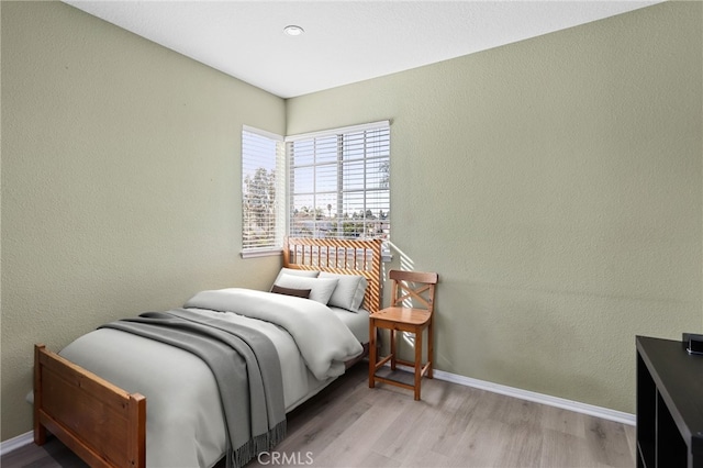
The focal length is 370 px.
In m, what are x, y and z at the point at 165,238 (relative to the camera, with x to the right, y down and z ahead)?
(-1.49, 0.04, 2.97)

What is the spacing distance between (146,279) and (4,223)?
92 cm

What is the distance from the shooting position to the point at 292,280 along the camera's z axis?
351 centimetres

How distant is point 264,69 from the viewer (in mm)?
3344

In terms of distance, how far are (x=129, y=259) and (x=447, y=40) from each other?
288 centimetres

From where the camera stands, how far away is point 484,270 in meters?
3.00

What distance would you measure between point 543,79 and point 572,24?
1.25 ft

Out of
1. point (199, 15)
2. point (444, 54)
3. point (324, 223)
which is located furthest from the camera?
point (324, 223)

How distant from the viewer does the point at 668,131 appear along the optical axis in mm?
2359

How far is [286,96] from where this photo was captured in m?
4.02

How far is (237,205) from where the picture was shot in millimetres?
3598

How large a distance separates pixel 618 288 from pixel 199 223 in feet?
10.7

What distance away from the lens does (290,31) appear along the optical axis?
267cm

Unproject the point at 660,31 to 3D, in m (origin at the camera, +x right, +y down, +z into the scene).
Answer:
(1.98, -1.30, 2.37)

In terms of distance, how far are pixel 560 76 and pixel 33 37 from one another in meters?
3.46

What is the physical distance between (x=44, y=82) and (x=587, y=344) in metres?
3.96

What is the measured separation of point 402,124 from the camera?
11.0 feet

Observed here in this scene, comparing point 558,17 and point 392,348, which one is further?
point 392,348

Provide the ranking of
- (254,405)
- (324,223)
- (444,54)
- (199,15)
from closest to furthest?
(254,405) → (199,15) → (444,54) → (324,223)

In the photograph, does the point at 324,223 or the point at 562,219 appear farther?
the point at 324,223

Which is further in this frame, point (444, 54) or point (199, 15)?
point (444, 54)

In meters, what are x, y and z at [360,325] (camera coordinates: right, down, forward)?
(0.08, 0.80, 3.26)

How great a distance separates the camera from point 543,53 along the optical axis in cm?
275
